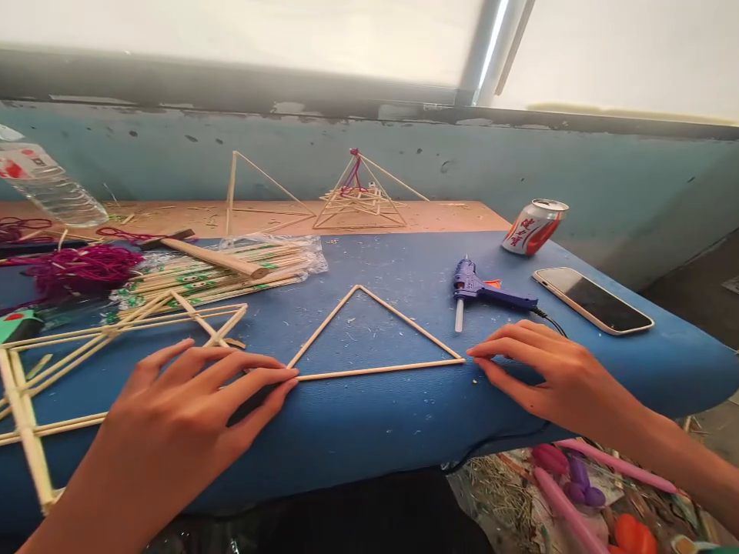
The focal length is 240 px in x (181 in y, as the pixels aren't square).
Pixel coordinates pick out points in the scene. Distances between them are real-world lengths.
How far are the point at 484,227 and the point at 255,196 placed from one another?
1.859 ft

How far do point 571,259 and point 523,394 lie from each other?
38.0 centimetres

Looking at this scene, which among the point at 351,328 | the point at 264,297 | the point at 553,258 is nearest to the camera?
the point at 351,328

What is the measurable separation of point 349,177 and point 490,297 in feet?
1.253

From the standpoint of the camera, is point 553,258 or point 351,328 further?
point 553,258

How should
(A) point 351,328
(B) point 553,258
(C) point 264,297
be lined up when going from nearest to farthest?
(A) point 351,328, (C) point 264,297, (B) point 553,258

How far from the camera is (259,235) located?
39.1cm

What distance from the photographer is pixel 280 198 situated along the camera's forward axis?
655 millimetres

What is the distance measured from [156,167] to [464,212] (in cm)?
69.2

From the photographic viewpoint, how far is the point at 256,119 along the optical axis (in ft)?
1.656

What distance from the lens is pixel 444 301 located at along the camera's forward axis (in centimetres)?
32.1

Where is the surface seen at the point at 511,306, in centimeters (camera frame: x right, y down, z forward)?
(19.1, 5.3, 31.0)

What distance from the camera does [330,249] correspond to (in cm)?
43.1

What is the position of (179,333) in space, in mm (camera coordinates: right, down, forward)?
(-205, 81, 286)

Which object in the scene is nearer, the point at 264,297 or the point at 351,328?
the point at 351,328

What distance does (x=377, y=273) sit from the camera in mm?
370

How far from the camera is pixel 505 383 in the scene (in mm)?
197

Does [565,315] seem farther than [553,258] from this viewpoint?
No

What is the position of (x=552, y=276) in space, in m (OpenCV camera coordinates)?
(0.281, -0.001, 0.351)

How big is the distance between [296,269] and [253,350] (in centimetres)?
15.1

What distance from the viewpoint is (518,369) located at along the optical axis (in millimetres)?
207

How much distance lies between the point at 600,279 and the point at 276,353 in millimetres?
501

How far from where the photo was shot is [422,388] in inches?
8.70
